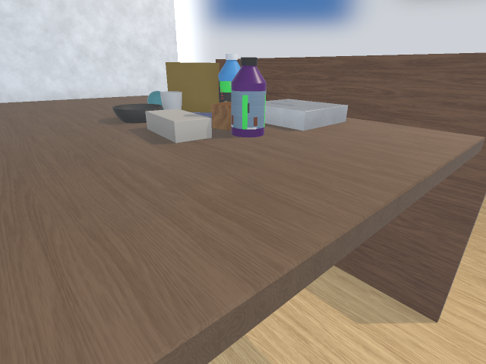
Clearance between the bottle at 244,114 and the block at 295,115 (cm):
7.6
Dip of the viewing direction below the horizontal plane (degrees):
22
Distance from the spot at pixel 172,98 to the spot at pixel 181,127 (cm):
25.5
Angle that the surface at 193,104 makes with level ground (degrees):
90
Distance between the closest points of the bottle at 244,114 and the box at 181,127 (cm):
4.5
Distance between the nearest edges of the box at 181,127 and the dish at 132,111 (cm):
5.9
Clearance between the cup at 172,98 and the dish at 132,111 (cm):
0.9
